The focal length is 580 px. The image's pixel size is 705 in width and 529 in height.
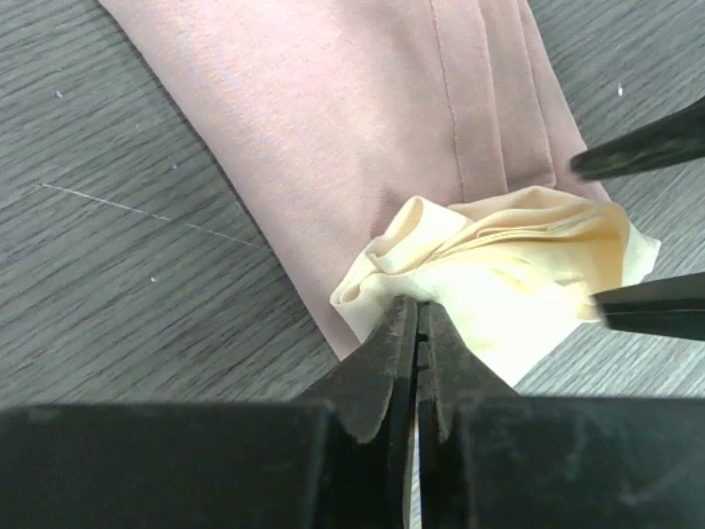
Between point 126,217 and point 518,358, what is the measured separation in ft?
0.339

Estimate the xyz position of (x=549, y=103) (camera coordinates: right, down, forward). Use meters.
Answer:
(0.056, -0.046, 0.158)

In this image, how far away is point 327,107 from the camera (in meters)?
0.139

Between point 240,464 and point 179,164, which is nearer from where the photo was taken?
point 240,464

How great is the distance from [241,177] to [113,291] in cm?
3.7

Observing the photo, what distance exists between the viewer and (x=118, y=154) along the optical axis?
0.433 feet

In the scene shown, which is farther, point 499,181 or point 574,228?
point 499,181

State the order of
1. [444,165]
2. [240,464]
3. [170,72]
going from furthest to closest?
[444,165], [170,72], [240,464]

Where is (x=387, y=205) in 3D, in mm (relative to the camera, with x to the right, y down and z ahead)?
(9, -15, 147)

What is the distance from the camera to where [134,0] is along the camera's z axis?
0.414ft

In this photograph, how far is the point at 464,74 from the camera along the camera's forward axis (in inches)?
5.90

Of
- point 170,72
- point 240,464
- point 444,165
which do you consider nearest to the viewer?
point 240,464

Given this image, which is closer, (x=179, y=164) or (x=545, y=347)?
(x=179, y=164)

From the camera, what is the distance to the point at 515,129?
0.155m

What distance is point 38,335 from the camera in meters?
0.130

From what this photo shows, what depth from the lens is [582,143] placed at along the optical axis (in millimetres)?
163

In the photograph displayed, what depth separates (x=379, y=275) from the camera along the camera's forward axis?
5.64 inches

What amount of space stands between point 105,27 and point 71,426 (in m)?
0.116

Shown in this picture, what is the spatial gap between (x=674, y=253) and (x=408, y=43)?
12.0 cm

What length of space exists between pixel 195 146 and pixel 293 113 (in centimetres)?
2.3

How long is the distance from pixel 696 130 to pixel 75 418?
95 mm

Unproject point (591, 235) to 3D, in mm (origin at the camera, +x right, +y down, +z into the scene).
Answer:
(57, -7, 132)

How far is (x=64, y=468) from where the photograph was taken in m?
0.034
